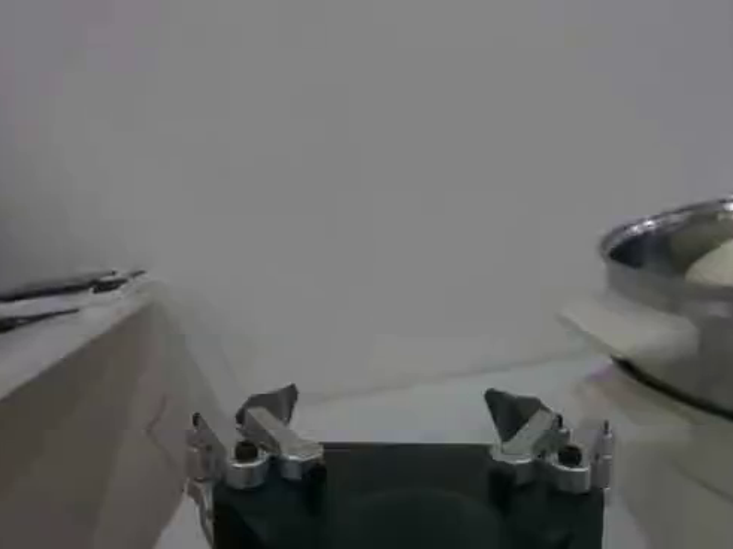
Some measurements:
the spot at pixel (394, 221) camera distance:
654 millimeters
range to the spot at pixel (332, 69):
618 millimeters
d(the spot at pixel (14, 60), the spot at pixel (674, 105)):
842 millimeters
true distance the spot at pixel (332, 69) to the spot at pixel (393, 70):
77 millimeters
the spot at pixel (0, 233) range from camera:
685 millimeters
the spot at pixel (393, 70) camera distance:
614 millimeters
distance the spot at pixel (0, 233) to the spot at pixel (38, 185):
91 millimeters
